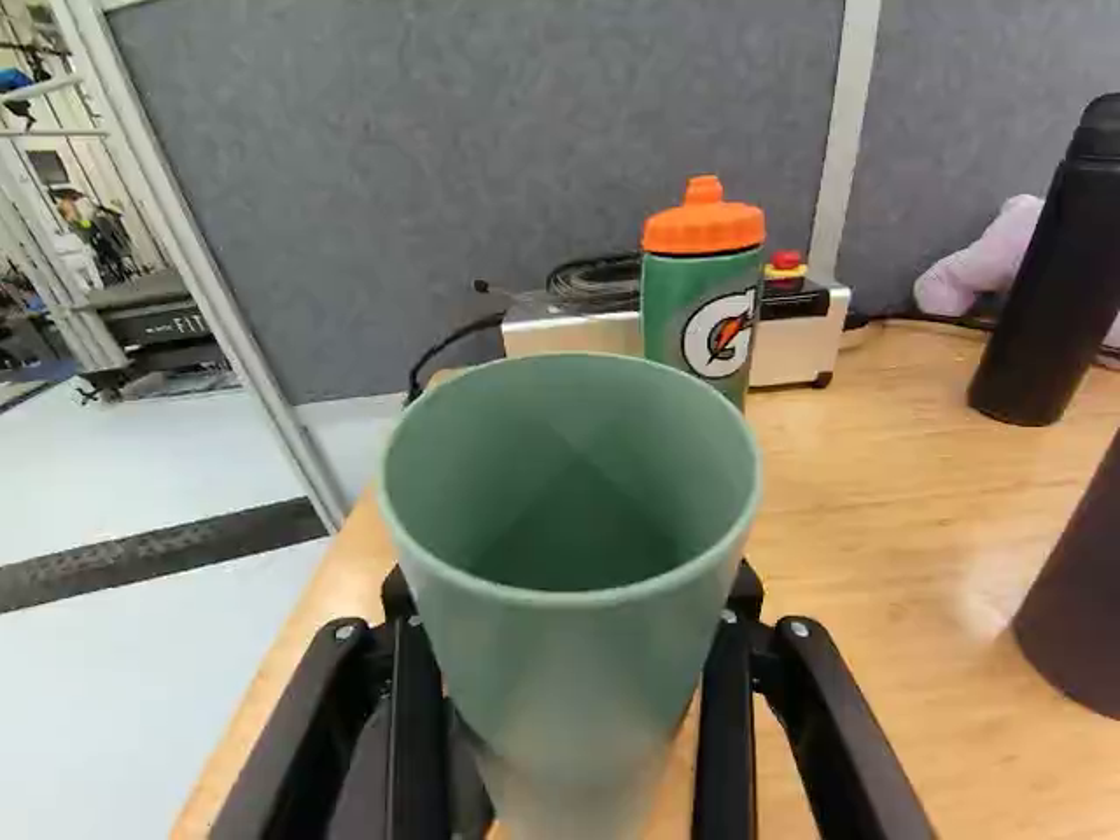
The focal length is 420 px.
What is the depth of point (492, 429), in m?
0.111
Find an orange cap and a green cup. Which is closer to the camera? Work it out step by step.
Orange cap: at (706, 226), depth ≈ 22.1 cm
Green cup: at (569, 497), depth ≈ 13.0 cm
Compare the depths: 13.0 < 22.1
Closer to the camera: green cup
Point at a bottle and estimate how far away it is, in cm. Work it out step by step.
Location: (702, 261)
Opposite edges: (642, 285), (760, 292)
Apparent size = √((760 − 642)² + (292 − 285)²) = 118 px
Physical size ≈ 6.8 cm
Distance = focal length × physical size / apparent size = 420 × 6.8 / 118 = 24.2 cm
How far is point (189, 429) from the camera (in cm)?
203.4
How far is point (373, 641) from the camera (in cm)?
12.2
